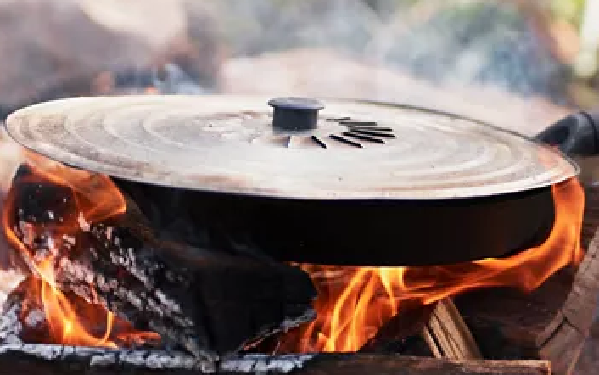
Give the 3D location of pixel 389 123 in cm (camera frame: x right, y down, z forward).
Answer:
(21, -15, 252)

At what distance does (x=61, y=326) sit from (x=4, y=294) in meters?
0.53

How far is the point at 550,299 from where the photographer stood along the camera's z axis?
7.99 ft

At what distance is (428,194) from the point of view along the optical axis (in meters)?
1.88

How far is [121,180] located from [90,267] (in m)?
0.31

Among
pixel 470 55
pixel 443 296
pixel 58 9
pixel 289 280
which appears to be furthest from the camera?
pixel 470 55

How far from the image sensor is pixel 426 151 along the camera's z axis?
87.8 inches

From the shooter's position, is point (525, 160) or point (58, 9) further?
point (58, 9)

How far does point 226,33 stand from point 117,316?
3.95 m

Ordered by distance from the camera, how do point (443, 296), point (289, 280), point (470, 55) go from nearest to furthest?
1. point (289, 280)
2. point (443, 296)
3. point (470, 55)

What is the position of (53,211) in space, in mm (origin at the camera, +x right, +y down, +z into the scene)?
(-541, 51, 2351)

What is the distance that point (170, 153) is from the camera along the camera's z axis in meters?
2.06

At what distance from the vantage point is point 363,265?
1.98 meters

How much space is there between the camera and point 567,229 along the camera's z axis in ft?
8.19

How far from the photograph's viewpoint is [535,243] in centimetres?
228

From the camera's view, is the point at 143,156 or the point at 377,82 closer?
the point at 143,156

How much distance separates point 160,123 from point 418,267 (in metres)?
0.64

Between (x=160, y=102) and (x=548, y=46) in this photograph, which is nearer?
(x=160, y=102)

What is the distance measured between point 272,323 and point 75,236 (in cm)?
52

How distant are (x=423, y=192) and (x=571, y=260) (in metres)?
0.74

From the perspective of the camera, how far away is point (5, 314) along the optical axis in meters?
2.50

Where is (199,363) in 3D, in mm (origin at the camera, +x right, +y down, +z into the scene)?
(-187, 329, 2014)

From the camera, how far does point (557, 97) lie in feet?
19.5
